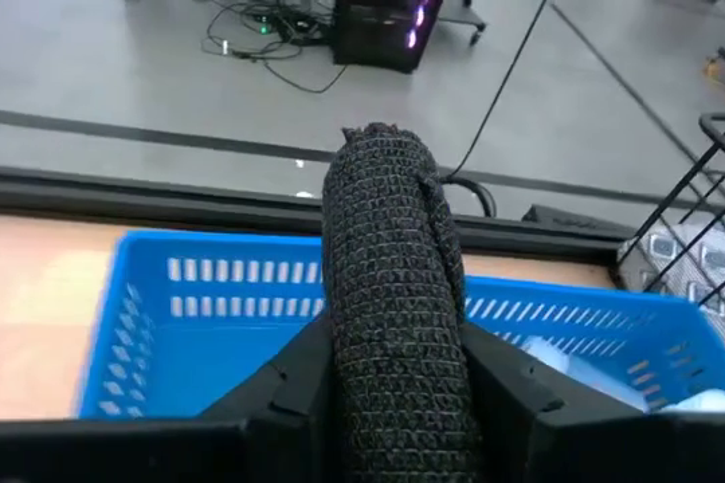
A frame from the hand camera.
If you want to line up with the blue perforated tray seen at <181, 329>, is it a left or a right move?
Left.
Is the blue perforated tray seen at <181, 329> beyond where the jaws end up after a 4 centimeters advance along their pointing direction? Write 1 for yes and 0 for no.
1
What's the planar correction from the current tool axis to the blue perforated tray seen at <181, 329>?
Left 9.1 centimeters, down 5.6 centimeters.
